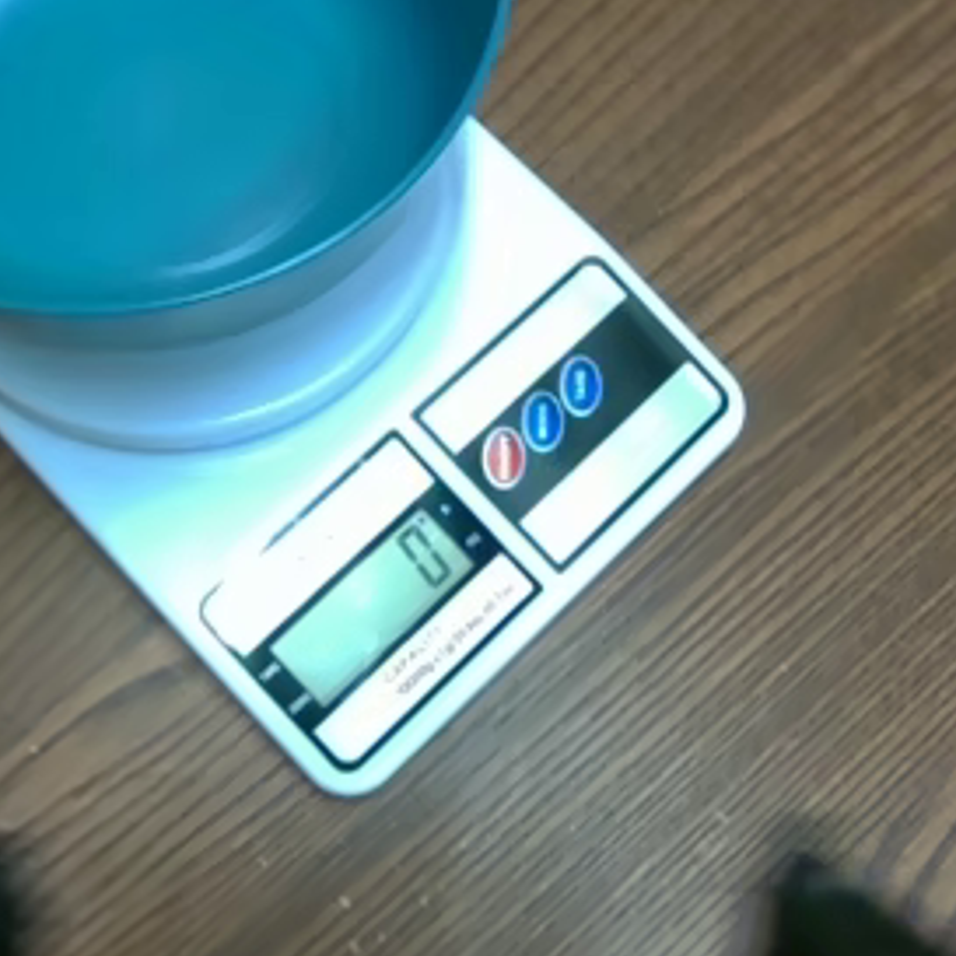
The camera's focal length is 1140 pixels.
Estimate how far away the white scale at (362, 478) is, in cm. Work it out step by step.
Real size: about 14.9 cm
Edge pixels: (118, 562), (538, 181)
Size in pixels = sqrt((538 - 118)^2 + (562 - 181)^2) = 567 px
Depth = focal length * real size / size in pixels = 1140 * 14.9 / 567 = 30.0 cm
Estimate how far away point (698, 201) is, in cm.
33.4
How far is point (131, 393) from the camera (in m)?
0.27
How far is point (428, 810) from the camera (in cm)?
28.7
